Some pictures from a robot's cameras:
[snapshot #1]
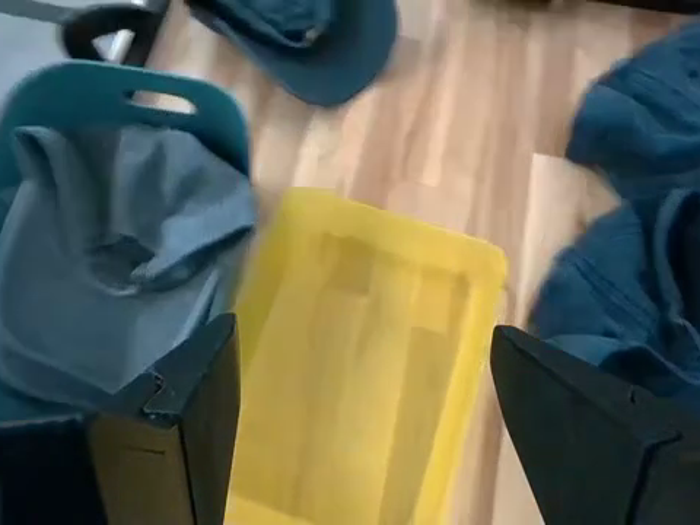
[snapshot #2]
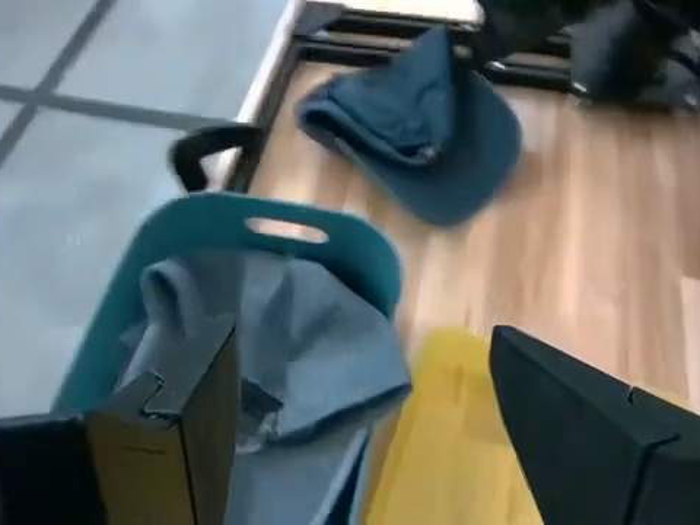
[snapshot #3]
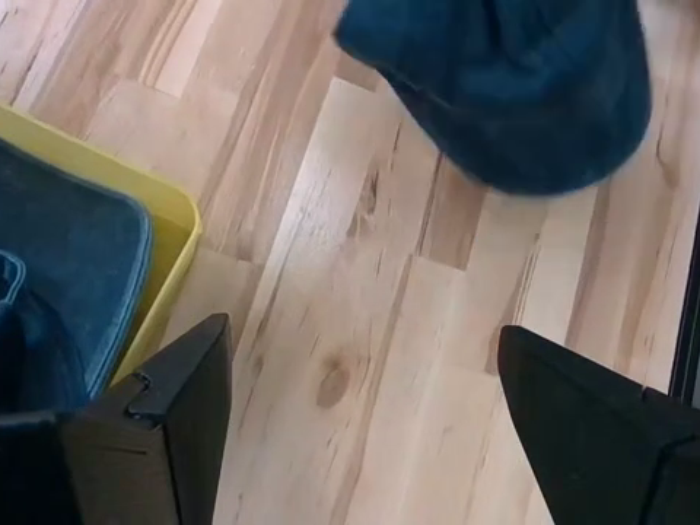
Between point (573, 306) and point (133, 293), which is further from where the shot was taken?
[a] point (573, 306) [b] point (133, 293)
a
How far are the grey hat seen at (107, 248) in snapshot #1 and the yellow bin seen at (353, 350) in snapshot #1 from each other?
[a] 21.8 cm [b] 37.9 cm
a
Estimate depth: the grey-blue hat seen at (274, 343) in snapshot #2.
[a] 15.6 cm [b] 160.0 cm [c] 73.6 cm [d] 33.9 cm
d
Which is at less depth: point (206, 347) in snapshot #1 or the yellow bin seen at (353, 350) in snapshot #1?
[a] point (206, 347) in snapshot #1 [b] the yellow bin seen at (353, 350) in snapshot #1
a
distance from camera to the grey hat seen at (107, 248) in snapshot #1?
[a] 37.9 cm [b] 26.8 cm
a
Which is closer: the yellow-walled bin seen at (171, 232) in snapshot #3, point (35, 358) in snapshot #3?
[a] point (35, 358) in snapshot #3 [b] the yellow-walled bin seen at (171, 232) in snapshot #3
a
